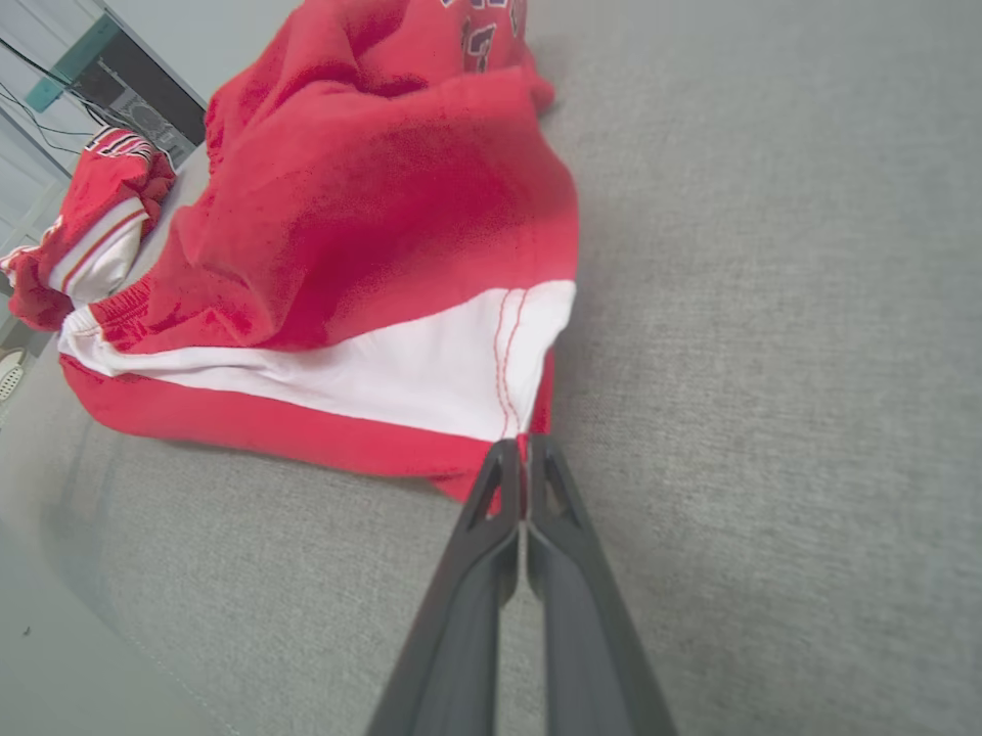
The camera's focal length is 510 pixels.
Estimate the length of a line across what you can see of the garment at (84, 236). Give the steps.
Physical size ≈ 18.8 cm
Edges: (21, 319), (154, 147)
Size in the image = √((154 - 21)² + (319 - 147)²) = 217 px
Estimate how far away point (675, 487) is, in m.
0.117
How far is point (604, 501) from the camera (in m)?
0.124
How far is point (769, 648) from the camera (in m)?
0.095
